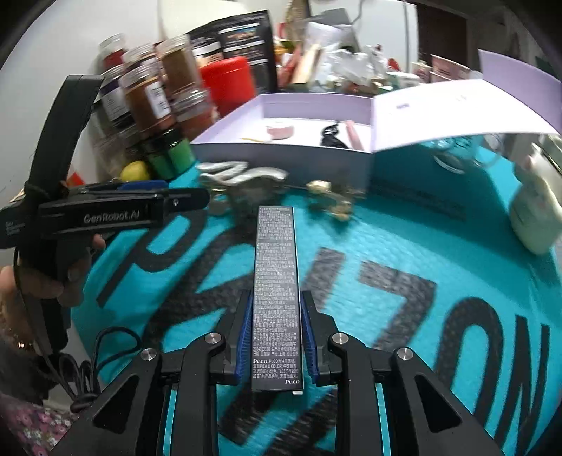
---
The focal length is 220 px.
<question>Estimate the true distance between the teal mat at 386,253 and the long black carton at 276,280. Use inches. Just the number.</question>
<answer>4.4</answer>
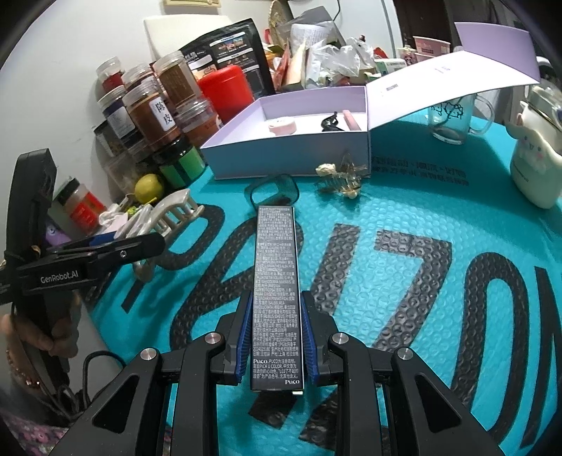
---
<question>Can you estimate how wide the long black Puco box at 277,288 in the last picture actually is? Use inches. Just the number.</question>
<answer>1.0</answer>
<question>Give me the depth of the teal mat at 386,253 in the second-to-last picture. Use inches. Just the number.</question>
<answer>6.8</answer>
